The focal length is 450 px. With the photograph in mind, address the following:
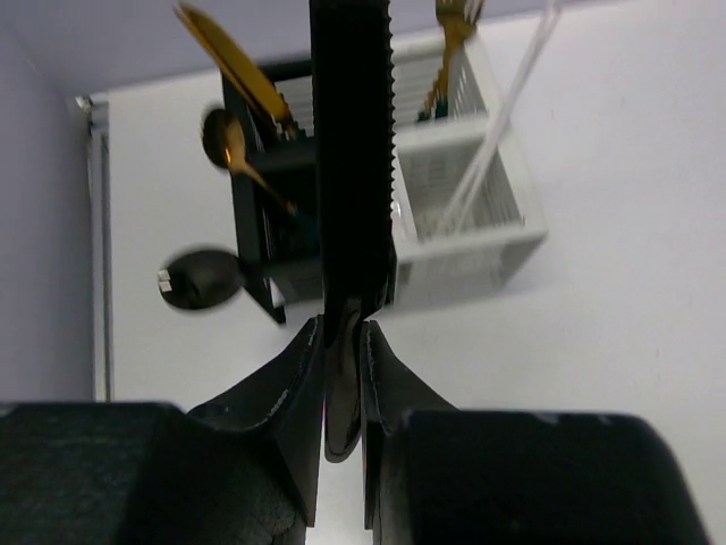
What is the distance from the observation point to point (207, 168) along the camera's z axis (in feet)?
1.57

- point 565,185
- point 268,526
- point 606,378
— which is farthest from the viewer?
point 565,185

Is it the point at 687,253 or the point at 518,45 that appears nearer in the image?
the point at 687,253

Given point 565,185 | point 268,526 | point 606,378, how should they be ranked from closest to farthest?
point 268,526, point 606,378, point 565,185

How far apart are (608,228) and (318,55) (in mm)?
428

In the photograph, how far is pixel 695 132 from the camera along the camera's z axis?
474mm

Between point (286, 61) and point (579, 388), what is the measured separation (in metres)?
0.38

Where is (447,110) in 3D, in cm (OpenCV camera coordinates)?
(7.6, -14.5, 39.0)

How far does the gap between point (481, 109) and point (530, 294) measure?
181 millimetres

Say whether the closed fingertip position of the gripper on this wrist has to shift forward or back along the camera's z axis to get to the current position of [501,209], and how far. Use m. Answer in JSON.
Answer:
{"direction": "forward", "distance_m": 0.201}

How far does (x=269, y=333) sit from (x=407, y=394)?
13.83 inches

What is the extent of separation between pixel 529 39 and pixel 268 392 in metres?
0.57

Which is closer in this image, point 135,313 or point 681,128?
point 135,313

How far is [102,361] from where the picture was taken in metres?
0.42

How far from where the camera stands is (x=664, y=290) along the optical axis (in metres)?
0.42

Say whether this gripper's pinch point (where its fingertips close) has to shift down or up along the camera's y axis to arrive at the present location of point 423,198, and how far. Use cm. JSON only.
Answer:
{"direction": "up", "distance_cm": 8.8}

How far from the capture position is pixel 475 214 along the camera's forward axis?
1.404 ft

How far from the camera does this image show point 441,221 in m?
0.39

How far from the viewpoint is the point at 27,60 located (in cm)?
45.4

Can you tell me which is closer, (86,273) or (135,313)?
(135,313)

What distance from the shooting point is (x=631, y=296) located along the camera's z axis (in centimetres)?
42.0

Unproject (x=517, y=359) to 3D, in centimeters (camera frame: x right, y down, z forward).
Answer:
(14.4, 7.7, 40.6)

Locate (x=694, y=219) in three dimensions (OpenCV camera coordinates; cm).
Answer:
(33.6, -5.6, 44.3)

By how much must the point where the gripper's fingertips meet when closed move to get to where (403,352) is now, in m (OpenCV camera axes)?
(0.045, 0.054, 0.262)

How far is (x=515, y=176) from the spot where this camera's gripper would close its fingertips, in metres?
0.23

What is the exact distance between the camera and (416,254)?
30.2 centimetres

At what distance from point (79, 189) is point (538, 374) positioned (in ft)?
1.70
